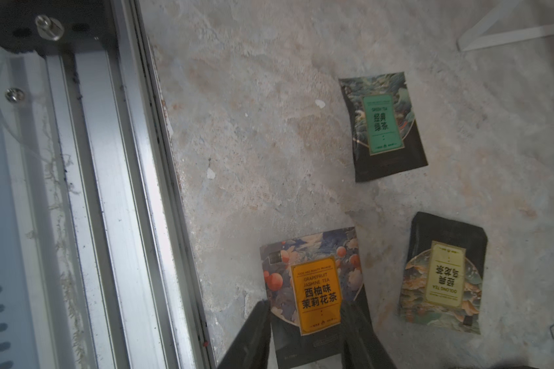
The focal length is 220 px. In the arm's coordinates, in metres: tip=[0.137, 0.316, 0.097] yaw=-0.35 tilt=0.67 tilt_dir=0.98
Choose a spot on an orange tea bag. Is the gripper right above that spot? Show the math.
Orange tea bag: pixel (316, 282)
Going straight down, the gripper lands at: (287, 273)
Gap right in the image ≈ 0.023 m
Gap up in the image ≈ -0.008 m
Image right, in the arm's axes = (cos(yaw), sin(yaw)) = (cos(-0.35), sin(-0.35)) = (0.939, -0.343)
Image up, in the arm's axes = (-sin(yaw), cos(yaw)) = (0.343, 0.939)
Move = gap right × image right + gap up × image up = 0.023 × (0.939, -0.343) + (-0.008) × (0.343, 0.939) = (0.019, -0.015) m
New position = tip + move = (0.137, 0.316) + (0.019, -0.015) = (0.156, 0.301) m
Distance to move = √(0.019² + (-0.015)²) = 0.024 m
Lined up (within 0.02 m)? 0.024 ≥ 0.02, so no
